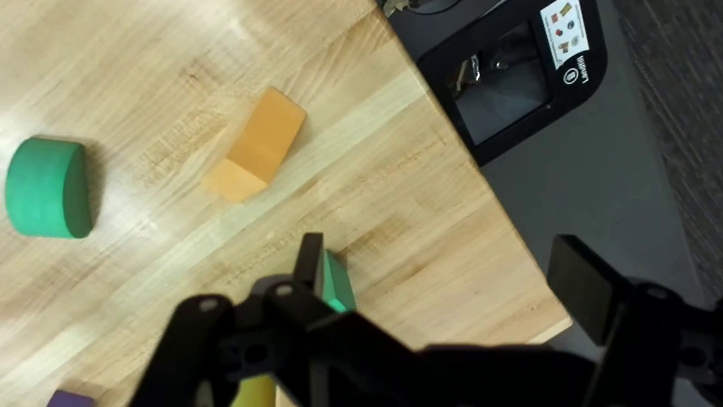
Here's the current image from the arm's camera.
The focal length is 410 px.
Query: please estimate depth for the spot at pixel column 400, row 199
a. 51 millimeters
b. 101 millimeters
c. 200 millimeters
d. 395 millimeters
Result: d
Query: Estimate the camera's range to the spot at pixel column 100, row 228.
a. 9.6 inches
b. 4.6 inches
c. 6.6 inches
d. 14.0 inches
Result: d
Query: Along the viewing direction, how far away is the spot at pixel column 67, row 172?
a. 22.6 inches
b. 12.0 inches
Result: b
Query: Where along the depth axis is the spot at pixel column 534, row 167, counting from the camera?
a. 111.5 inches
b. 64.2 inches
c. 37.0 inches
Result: b
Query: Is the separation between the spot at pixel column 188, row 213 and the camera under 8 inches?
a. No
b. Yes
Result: a
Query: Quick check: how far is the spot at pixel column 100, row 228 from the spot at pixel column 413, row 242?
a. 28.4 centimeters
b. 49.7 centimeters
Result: a
